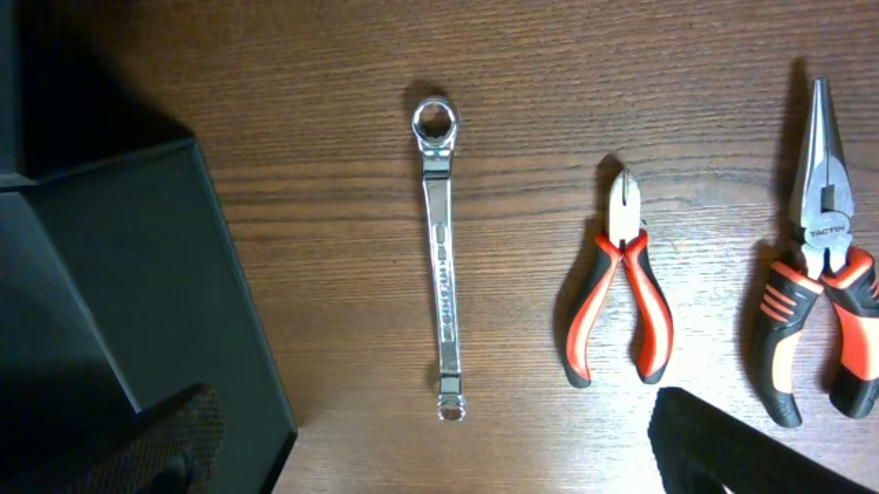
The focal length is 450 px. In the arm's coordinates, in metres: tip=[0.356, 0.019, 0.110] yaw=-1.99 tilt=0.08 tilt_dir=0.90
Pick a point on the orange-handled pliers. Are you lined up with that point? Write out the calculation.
Orange-handled pliers: pixel (621, 242)
Where the gripper would land: (456, 218)
Offset right in the picture ~ 0.071 m
Offset up in the picture ~ -0.004 m
Picture right, in the arm's axes = (cos(yaw), sin(yaw)) = (cos(-1.99), sin(-1.99)) = (-0.407, -0.913)
Picture up, in the arm's axes = (-sin(yaw), cos(yaw)) = (0.913, -0.407)
Move = offset right * picture right + offset up * picture up = 0.071 * (-0.407, -0.913) + (-0.004) * (0.913, -0.407) = (-0.033, -0.063) m
New position = tip + move = (0.356, 0.019) + (-0.033, -0.063) = (0.323, -0.044) m
Distance to move = sqrt((-0.033)**2 + (-0.063)**2) = 0.071 m
Lined up (within 0.02 m)? 0.071 >= 0.02, so no
